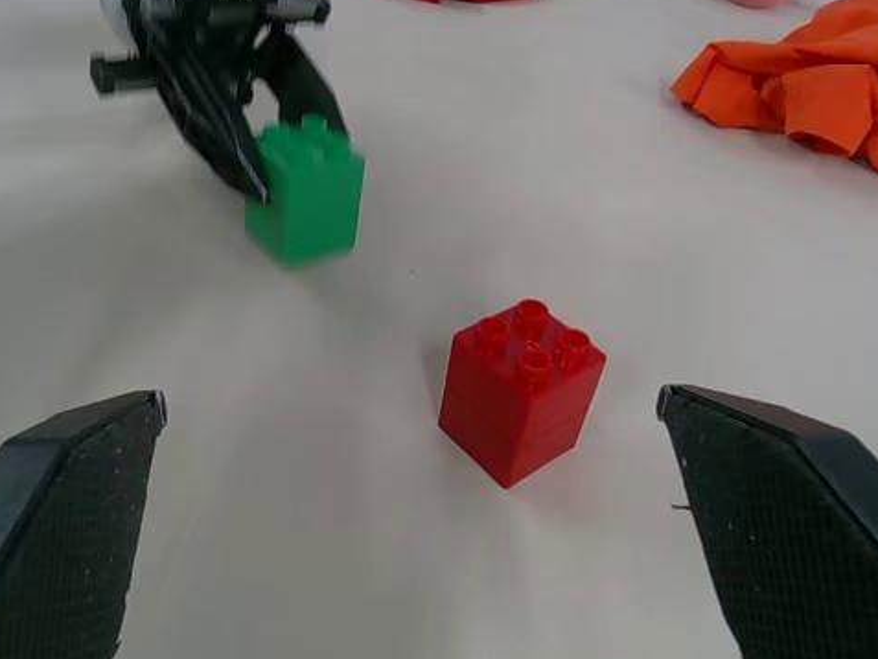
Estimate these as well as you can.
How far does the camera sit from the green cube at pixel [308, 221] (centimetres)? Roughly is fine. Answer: 27 cm
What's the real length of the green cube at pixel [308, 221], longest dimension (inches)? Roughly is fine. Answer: 2 in
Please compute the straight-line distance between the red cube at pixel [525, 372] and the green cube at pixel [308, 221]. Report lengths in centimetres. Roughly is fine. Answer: 11 cm
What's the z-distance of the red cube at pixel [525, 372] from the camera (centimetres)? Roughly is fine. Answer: 19 cm
